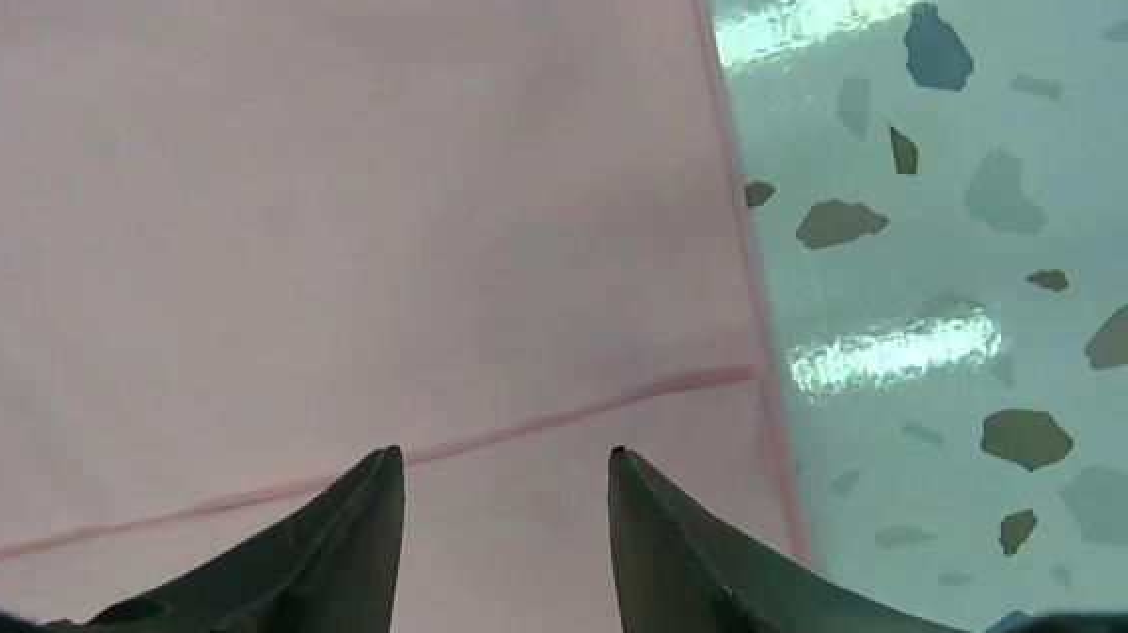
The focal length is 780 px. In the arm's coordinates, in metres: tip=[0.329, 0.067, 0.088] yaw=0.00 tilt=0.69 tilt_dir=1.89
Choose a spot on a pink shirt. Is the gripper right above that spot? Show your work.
Pink shirt: pixel (258, 186)
Spot straight below the gripper: (575, 380)
Error right in the picture ≈ -0.095 m
Error up in the picture ≈ 0.054 m
Picture right, in the arm's axes = (cos(yaw), sin(yaw)) = (cos(0.00), sin(0.00)) = (1.000, 0.000)
Picture up, in the arm's axes = (-sin(yaw), cos(yaw)) = (0.000, 1.000)
Move = error right × picture right + error up × picture up = -0.095 × (1.000, 0.000) + 0.054 × (0.000, 1.000) = (-0.095, 0.054) m
Target = tip + move = (0.329, 0.067) + (-0.095, 0.054) = (0.234, 0.121) m
Length of the move = √((-0.095)² + 0.054²) = 0.109 m
Lined up (within 0.02 m)? 0.109 ≥ 0.02, so no
